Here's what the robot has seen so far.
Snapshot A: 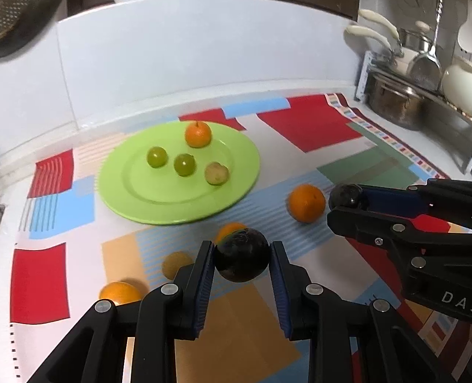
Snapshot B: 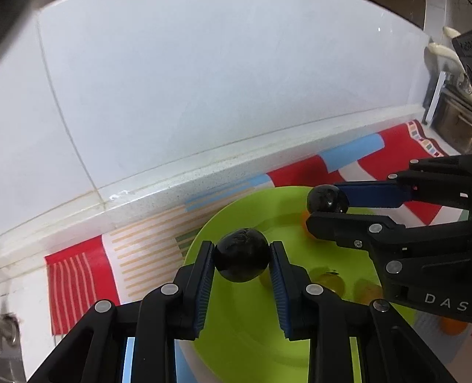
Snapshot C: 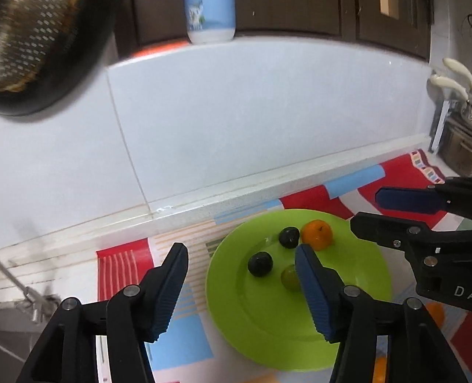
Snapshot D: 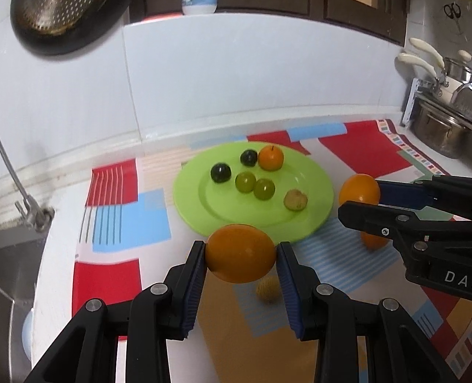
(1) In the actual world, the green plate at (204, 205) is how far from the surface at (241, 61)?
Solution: 25.1 centimetres.
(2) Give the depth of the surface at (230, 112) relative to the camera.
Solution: 39.6 centimetres.
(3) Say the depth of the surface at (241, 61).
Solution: 33.9 centimetres.
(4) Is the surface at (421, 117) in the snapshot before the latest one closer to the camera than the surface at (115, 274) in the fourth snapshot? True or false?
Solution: False.
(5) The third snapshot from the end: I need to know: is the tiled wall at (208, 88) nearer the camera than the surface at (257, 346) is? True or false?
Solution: False.
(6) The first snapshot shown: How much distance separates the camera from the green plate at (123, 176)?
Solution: 27.4 centimetres.
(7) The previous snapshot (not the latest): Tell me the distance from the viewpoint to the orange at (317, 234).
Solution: 25.9 centimetres.
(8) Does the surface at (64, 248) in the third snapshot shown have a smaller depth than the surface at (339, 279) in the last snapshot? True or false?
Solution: False.
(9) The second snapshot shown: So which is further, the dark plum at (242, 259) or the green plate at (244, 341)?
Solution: The green plate.
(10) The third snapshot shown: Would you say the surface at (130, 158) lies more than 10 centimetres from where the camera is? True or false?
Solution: True.
